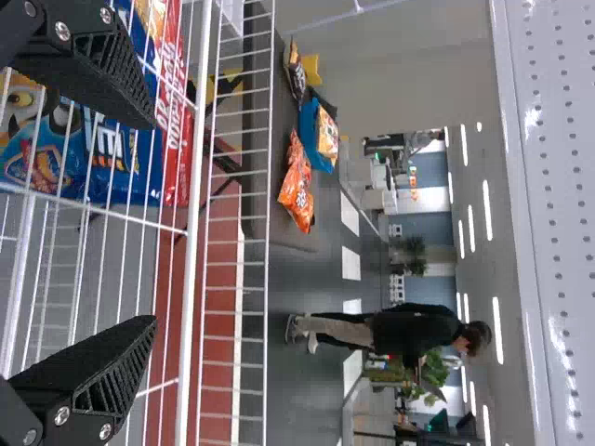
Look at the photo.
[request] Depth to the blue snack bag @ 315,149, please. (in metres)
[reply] 1.43 metres.
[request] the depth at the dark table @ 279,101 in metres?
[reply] 1.27 metres.
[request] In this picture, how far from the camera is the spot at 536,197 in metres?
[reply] 0.33 metres.
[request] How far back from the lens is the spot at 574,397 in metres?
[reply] 0.30 metres.
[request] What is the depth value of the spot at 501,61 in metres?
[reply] 0.36 metres.
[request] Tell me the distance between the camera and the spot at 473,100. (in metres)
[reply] 1.75 metres.
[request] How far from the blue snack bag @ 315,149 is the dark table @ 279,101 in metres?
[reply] 0.24 metres.
